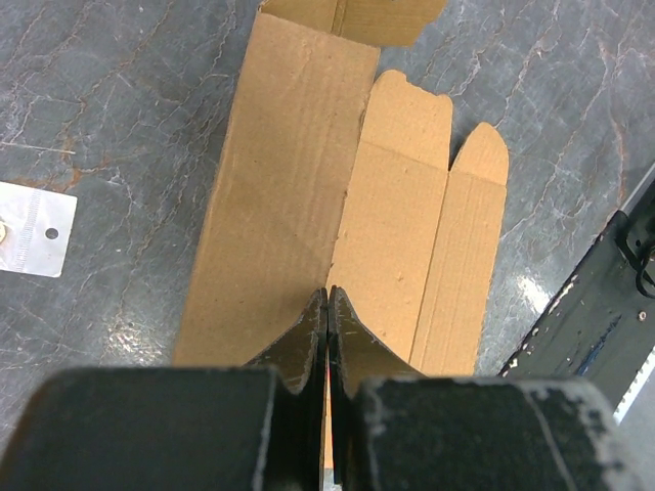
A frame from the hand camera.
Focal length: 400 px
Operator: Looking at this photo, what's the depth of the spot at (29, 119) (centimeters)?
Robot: 20.9 cm
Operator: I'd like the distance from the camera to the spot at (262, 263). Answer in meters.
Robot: 0.144 m
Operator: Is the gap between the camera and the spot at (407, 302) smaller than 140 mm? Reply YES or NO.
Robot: NO
